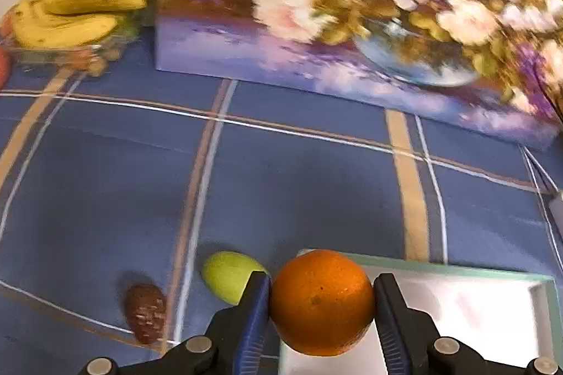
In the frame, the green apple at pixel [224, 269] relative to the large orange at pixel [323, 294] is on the left.
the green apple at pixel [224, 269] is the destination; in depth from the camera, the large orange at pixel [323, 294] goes farther
